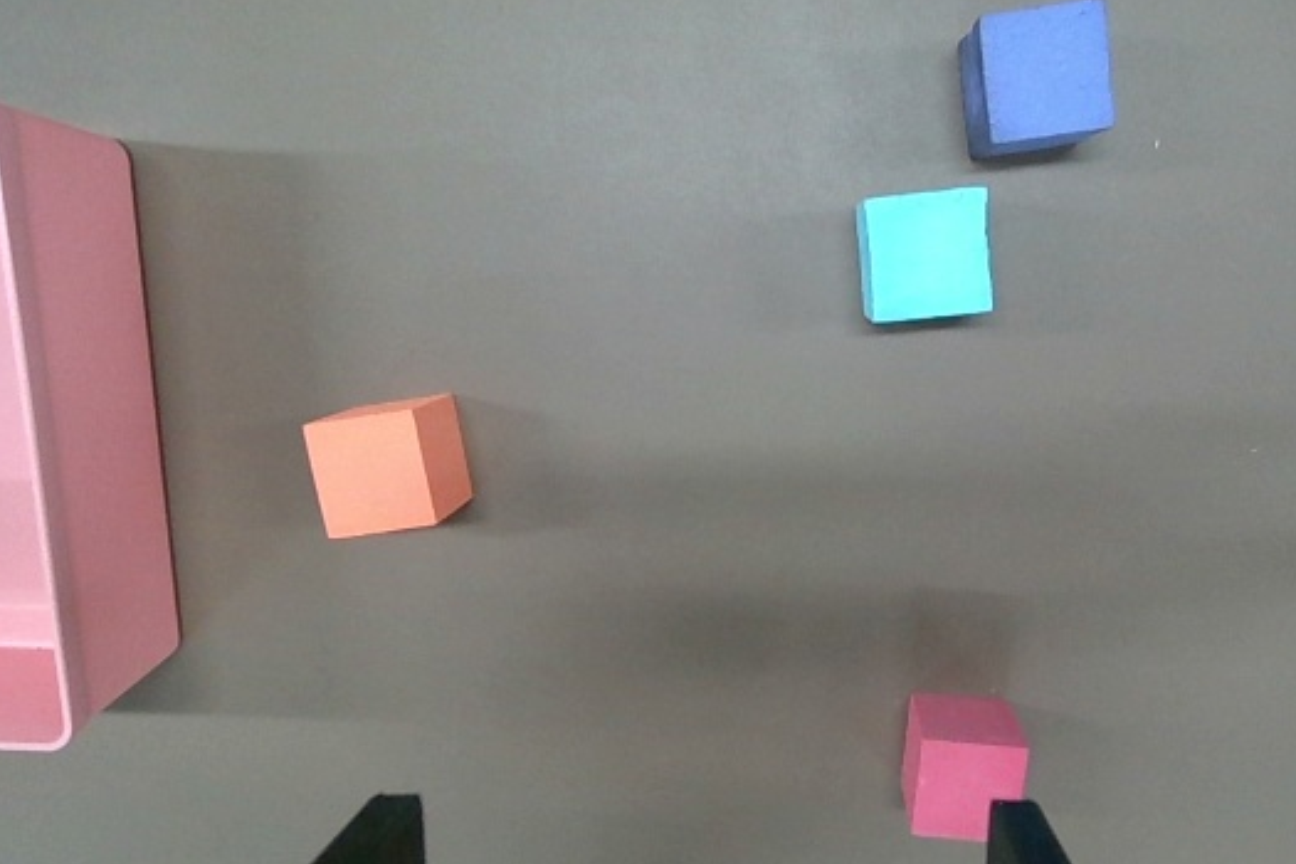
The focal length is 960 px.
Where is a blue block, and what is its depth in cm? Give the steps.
Location: (1035, 65)
Endpoints: (964, 90), (1110, 66)
Span in the image = sqrt((1110 - 964)**2 + (90 - 66)**2) = 148 px
Actual span ~ 6.9 cm
Distance = focal length * actual span / span in the image = 960 * 6.9 / 148 = 44.8 cm
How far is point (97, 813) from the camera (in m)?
0.602
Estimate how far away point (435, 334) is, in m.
0.536
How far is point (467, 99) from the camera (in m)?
0.511
